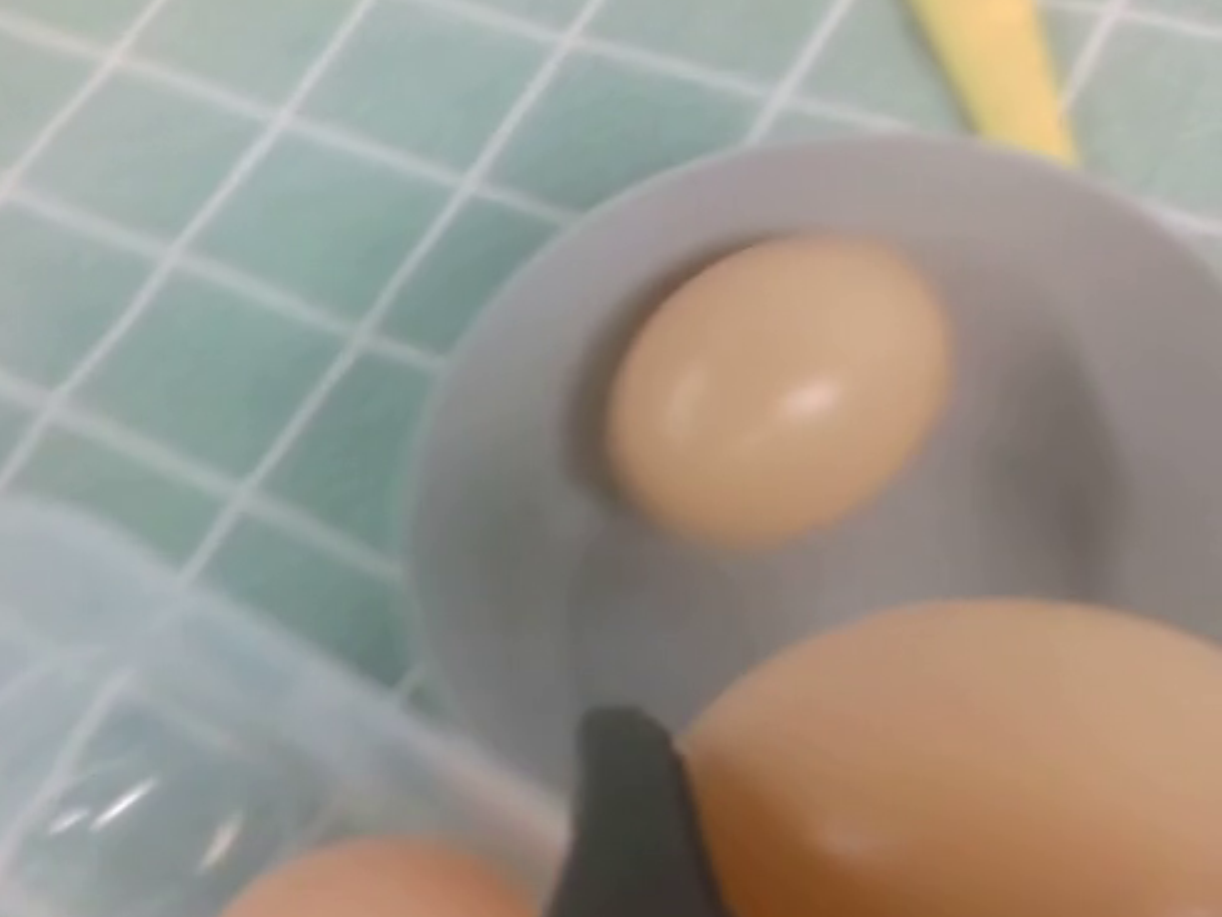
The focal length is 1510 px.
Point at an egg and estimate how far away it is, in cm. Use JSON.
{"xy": [780, 388], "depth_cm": 20.8}
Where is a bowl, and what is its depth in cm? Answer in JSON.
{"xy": [1063, 478], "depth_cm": 21.8}
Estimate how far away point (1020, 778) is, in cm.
9.3
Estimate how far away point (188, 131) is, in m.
0.29
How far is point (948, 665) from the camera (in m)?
0.10
